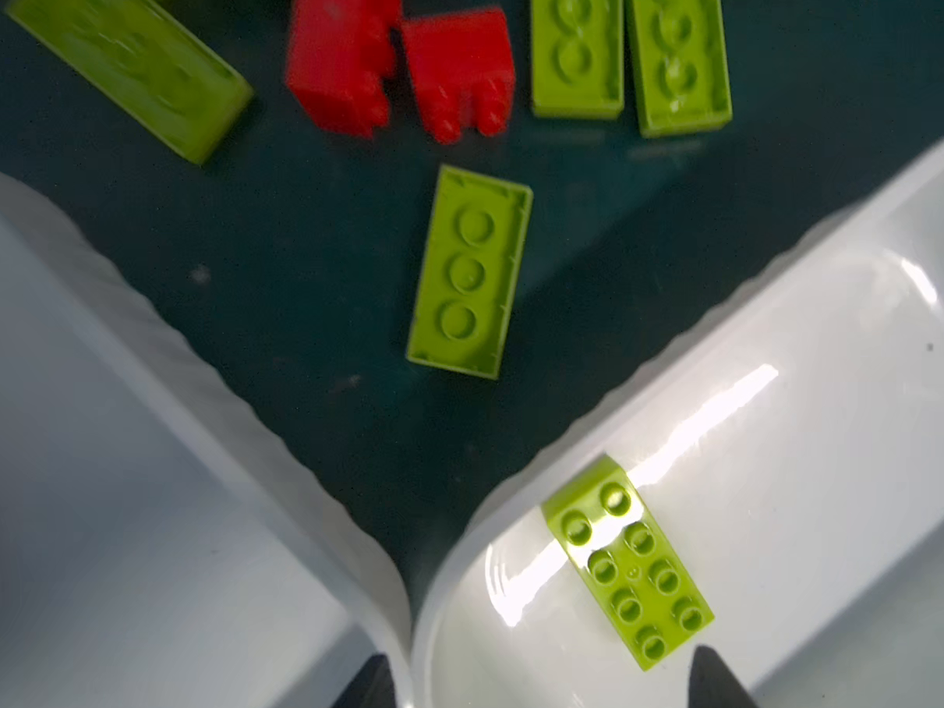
Operator: Does the lime green brick @ (x=482, y=207) have to be pushed rightward to align with the gripper, assuming the gripper remains in place? (yes/no)
Robot: yes
Operator: Looking at the photo, should the gripper move up or down to decrease its distance from the lime green brick @ (x=482, y=207)?
Robot: up
